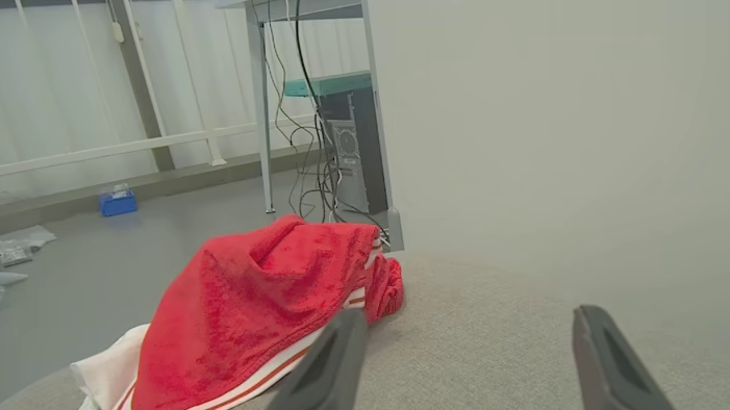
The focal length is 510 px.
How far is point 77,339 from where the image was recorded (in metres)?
1.237

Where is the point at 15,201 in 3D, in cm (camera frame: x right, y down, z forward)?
(-120.1, 0.0, 202.1)

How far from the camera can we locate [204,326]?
1.231 ft

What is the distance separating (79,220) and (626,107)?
213.5 centimetres

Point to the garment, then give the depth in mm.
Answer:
(254, 324), 360 mm

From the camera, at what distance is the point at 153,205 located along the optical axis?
7.403 ft

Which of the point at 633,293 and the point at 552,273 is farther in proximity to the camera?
the point at 552,273

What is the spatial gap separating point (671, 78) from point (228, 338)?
0.553 m

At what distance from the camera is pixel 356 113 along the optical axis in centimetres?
159.2

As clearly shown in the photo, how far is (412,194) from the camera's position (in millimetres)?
1111

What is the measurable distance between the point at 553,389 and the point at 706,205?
409 mm

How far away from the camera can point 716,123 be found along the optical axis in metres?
0.533

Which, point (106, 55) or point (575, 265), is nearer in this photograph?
point (575, 265)

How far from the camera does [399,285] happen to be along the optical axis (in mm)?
459

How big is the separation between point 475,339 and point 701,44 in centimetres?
43.3

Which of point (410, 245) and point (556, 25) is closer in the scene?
point (556, 25)

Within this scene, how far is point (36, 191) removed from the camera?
2.054 m

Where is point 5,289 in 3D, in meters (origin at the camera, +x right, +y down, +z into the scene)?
(-0.988, 0.244, 1.585)
